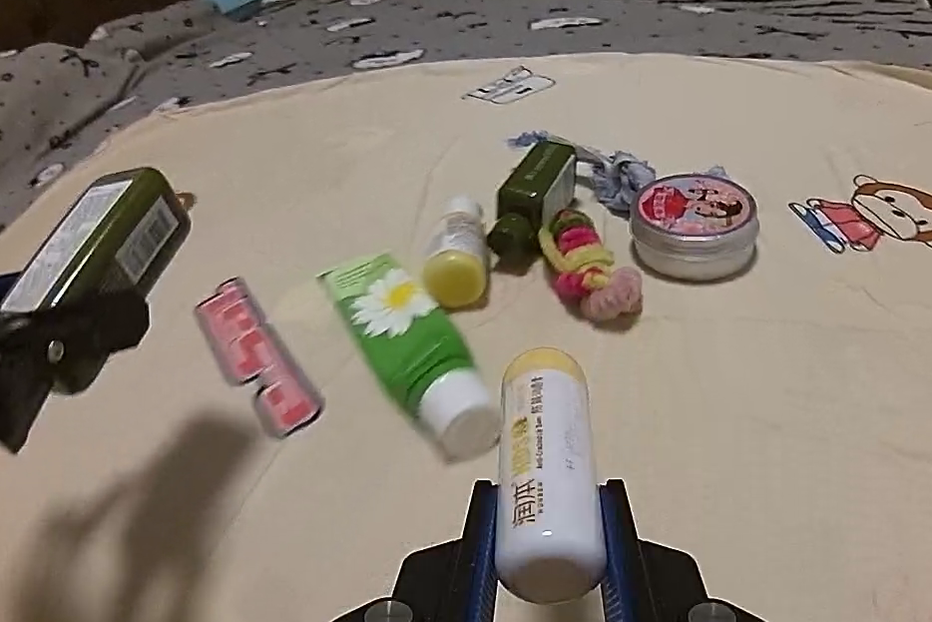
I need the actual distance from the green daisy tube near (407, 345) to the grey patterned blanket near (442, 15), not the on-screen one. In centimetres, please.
~76.7 cm
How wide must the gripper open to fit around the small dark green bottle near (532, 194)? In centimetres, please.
~3.4 cm
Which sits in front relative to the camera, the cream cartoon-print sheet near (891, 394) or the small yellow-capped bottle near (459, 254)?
the cream cartoon-print sheet
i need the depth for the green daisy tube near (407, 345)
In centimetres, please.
~27.1 cm
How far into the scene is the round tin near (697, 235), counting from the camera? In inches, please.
~11.4 in
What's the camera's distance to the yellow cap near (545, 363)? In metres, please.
~0.137 m
